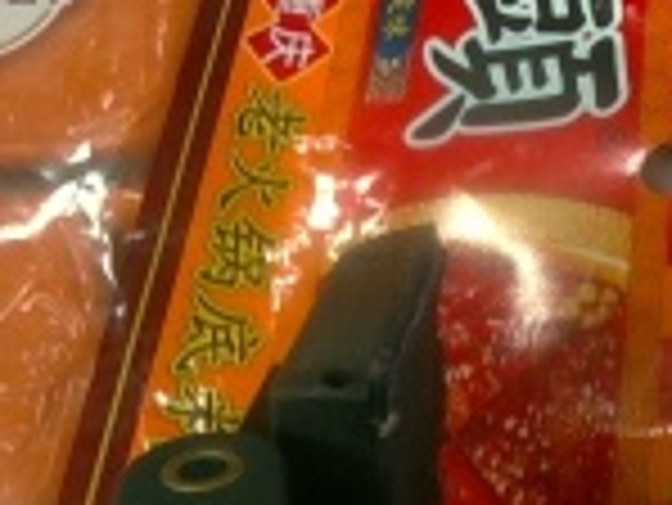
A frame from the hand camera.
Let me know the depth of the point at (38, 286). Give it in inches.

Around 5.9 in.

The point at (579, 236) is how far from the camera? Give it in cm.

Around 12.2 cm.

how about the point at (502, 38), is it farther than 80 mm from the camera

Yes.

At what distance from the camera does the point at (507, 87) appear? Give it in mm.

Around 140 mm.

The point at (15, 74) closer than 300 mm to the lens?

Yes.

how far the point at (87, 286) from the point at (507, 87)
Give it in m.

Around 0.066 m.

